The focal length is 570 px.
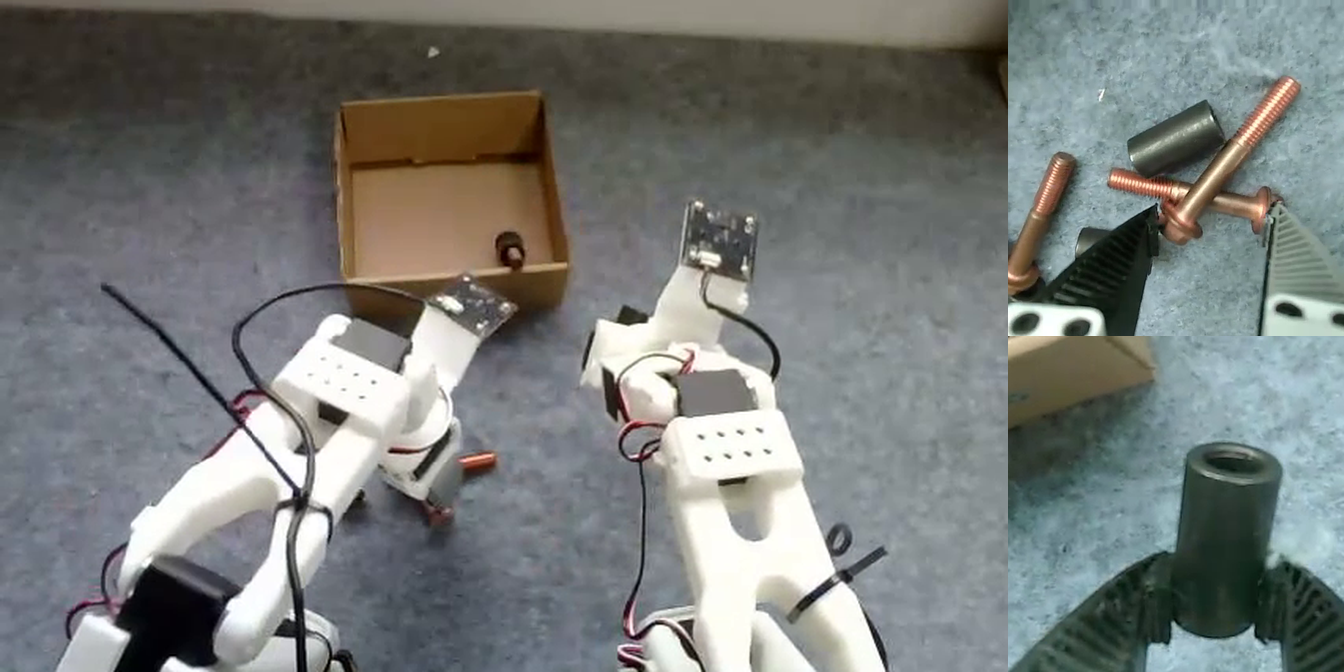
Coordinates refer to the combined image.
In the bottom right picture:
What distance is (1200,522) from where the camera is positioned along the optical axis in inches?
4.20

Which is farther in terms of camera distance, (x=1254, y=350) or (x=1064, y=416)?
(x=1064, y=416)

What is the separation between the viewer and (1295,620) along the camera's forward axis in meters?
0.105

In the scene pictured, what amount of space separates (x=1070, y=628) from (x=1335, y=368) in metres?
0.119

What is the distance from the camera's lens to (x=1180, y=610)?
118 millimetres

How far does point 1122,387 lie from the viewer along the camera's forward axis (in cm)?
19.5

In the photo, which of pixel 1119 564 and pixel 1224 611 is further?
pixel 1119 564

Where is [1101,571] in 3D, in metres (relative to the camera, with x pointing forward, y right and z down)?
(0.198, -0.024, 0.022)

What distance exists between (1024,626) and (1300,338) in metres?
0.134

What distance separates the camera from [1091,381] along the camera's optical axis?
183 mm

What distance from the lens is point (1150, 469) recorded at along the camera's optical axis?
0.635 ft

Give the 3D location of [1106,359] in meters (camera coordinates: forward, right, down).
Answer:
(0.168, -0.020, -0.042)

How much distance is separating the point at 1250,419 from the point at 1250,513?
3.36 inches

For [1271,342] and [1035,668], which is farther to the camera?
[1271,342]

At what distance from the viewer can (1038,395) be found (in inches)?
7.20

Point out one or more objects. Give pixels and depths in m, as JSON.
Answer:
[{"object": "dark sleeve", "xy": [1226, 524], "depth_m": 0.105}]

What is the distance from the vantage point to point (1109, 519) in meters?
0.197

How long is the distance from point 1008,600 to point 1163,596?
10.8 cm
